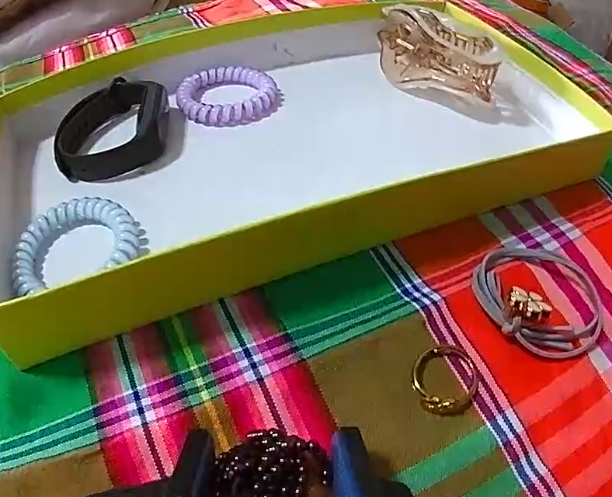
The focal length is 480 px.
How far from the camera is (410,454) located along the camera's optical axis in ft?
0.413

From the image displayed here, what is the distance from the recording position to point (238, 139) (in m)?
0.214

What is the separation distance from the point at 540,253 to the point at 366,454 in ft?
0.383

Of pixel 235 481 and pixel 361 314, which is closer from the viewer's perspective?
pixel 235 481

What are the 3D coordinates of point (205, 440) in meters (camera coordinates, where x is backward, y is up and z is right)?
(-0.104, -0.045, -0.024)

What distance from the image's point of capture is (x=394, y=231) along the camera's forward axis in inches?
6.70

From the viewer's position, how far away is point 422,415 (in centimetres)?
13.3

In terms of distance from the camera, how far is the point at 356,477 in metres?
0.092

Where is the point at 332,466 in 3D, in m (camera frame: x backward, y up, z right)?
(-0.112, -0.055, 0.007)

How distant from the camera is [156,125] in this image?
0.196 metres

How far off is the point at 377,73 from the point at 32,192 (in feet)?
0.634

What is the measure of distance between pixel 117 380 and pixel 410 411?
0.299ft

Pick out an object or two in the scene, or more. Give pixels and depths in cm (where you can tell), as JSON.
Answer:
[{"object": "dark beaded hair tie", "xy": [270, 492]}, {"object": "purple coil tie", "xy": [229, 96]}, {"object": "yellow tray", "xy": [301, 240], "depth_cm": 15.1}, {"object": "flower", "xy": [538, 310], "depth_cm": 14.2}, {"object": "blue coil tie", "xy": [80, 244]}, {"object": "gold ring", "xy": [443, 380]}]

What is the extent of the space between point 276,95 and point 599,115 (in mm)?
165

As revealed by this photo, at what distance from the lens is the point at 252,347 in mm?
146

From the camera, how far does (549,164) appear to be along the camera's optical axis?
180 mm

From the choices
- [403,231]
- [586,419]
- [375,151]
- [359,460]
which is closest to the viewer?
[359,460]

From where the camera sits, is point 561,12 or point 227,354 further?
point 561,12
